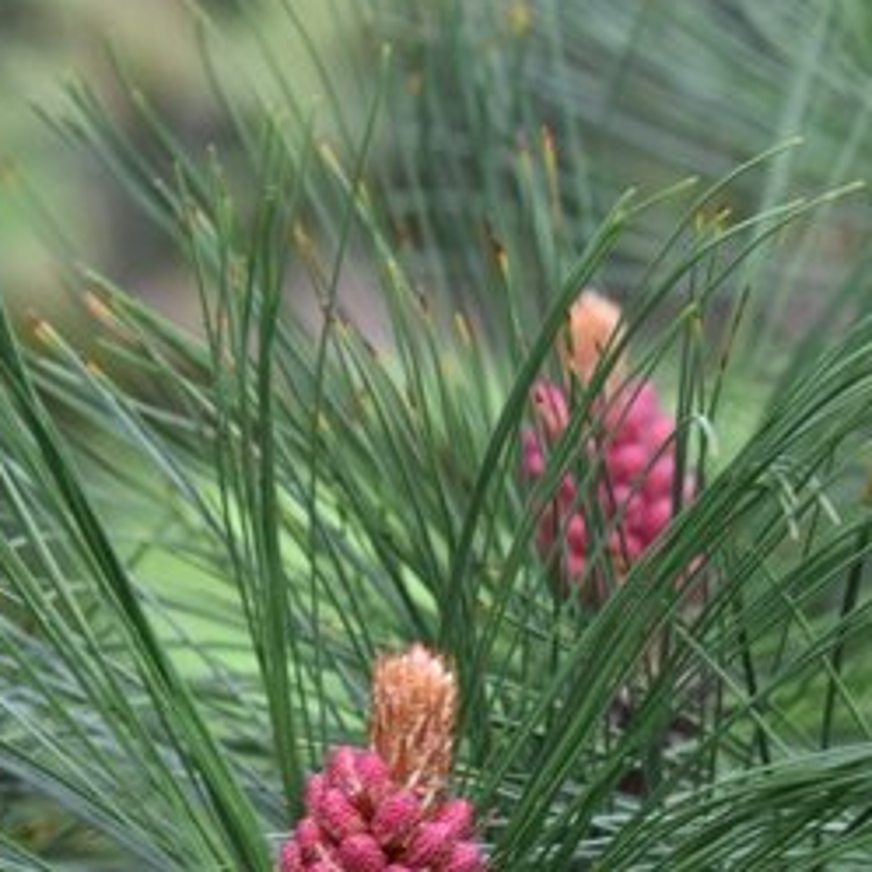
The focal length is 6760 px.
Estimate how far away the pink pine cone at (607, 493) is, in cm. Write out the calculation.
Edges: (604, 394), (604, 592)
True size ≈ 3.8 cm
Apparent size = 592 - 394 = 198 px
Depth = focal length * true size / apparent size = 6760 * 3.8 / 198 = 129.7 cm
